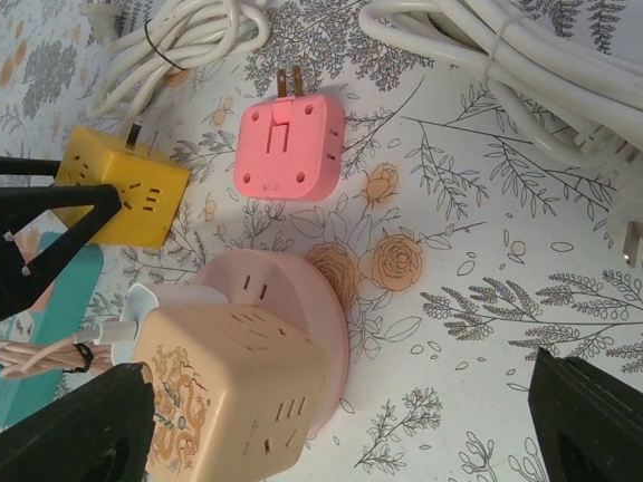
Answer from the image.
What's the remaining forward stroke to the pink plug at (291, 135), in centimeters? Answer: 17.5 centimeters
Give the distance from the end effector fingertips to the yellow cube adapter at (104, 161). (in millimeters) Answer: 247 millimeters
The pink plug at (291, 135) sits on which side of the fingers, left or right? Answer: Left
